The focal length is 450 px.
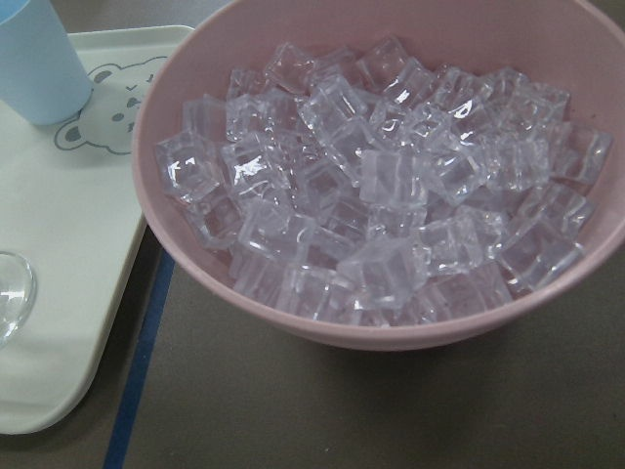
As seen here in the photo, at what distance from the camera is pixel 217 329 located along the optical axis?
9.51 inches

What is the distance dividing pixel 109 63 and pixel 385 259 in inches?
12.71

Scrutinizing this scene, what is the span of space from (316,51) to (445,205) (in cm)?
12.2

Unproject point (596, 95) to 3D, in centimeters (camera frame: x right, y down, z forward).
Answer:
(12.0, -6.0, 19.1)

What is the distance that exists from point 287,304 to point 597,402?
0.147 meters

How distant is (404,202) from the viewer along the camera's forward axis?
7.62 inches

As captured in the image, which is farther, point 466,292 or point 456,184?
point 456,184

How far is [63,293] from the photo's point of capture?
0.872ft

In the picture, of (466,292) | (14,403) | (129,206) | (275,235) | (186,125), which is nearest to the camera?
(466,292)

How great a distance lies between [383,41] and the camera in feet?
0.818

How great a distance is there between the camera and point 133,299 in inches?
10.17

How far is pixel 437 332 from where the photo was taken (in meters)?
0.129

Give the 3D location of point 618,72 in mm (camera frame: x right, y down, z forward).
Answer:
(121, -65, 178)

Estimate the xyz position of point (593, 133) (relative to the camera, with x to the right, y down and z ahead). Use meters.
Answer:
(0.113, -0.042, 0.183)

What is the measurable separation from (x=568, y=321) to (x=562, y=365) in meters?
0.022

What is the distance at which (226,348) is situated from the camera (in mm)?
235

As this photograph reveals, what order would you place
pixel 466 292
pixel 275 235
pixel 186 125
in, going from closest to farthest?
pixel 466 292 < pixel 275 235 < pixel 186 125

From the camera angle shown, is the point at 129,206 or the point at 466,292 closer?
the point at 466,292

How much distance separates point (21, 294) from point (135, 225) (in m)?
0.078

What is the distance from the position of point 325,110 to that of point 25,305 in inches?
8.11

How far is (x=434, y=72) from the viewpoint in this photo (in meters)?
0.247

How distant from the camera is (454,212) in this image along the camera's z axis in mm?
190

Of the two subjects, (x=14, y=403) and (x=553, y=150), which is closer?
(x=553, y=150)
